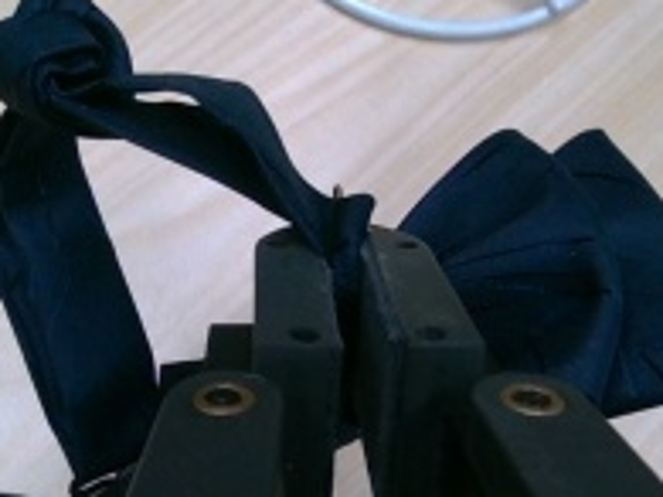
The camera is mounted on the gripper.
The distance between the lens and the spot at pixel (52, 171) is twelve centimetres.
Measured from the camera, the farther of the spot at pixel (440, 114) and the spot at pixel (273, 236) is the spot at pixel (440, 114).
Between the spot at pixel (249, 260) and the spot at pixel (399, 345), the one closer to the camera is the spot at pixel (399, 345).
The Euclidean distance from the spot at pixel (382, 86) to the spot at pixel (76, 291) measures sixteen centimetres.
Checking the spot at pixel (76, 291) against the spot at pixel (382, 86), the one with less depth is the spot at pixel (76, 291).
